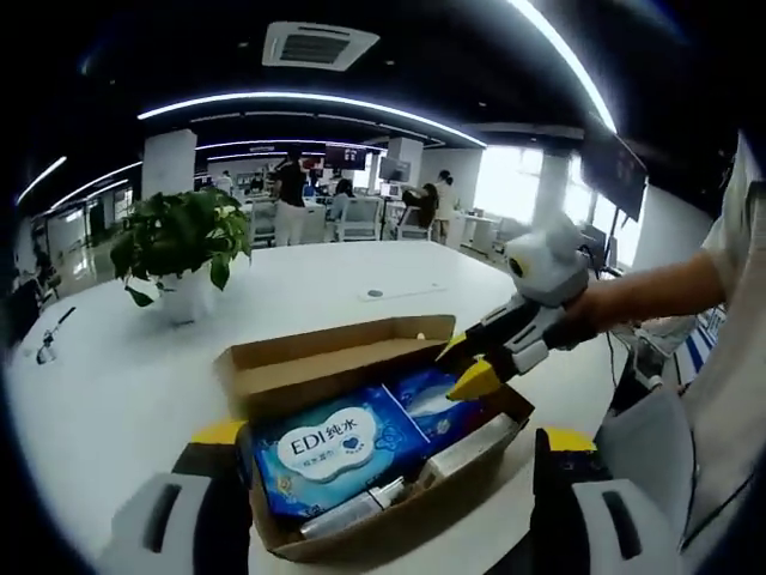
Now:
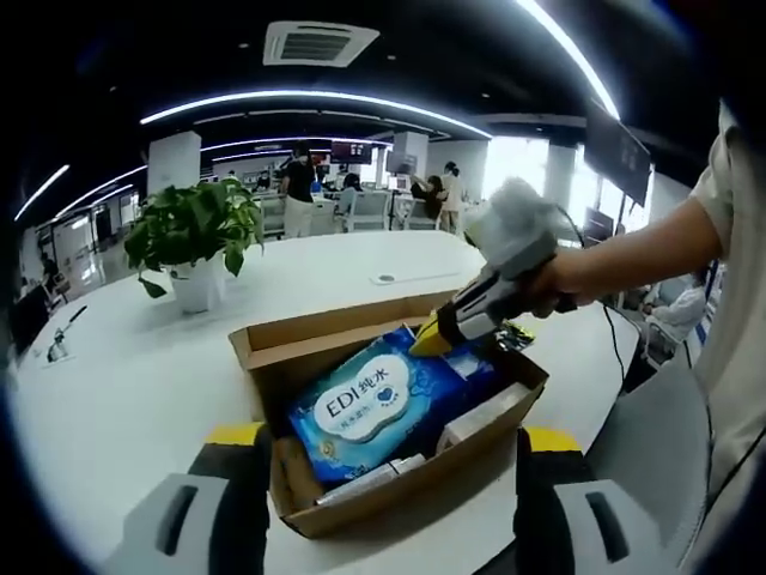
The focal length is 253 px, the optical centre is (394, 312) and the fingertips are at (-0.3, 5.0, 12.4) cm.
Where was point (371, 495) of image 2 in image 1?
[353, 527]
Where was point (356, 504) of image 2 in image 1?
[338, 534]
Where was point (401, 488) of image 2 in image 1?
[383, 519]
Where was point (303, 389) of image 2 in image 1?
[274, 425]
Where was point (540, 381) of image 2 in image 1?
[525, 413]
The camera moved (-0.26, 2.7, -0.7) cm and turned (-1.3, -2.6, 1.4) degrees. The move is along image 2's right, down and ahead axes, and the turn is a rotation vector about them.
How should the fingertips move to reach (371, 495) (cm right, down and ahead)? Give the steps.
In image 1: (353, 527)
Lens distortion: too large to triangulate
Depth by eye ≈ 14.5 cm
Right of the camera ≈ -1.7 cm
Down from the camera ≈ 13.0 cm
From the fingertips = (right, down, depth) − fingertips = (-1.7, 13.0, 14.5) − (-0.3, 5.0, 12.4) = (-1.4, 8.0, 2.1) cm
Is that point where the fingertips would close? no
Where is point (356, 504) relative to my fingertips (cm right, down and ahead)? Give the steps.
In image 1: (338, 534)
Lens distortion: too large to triangulate
Depth by eye ≈ 14.2 cm
Right of the camera ≈ -2.8 cm
Down from the camera ≈ 13.8 cm
From the fingertips = (right, down, depth) − fingertips = (-2.8, 13.8, 14.2) − (-0.3, 5.0, 12.4) = (-2.5, 8.8, 1.8) cm
Is that point where the fingertips would close? no
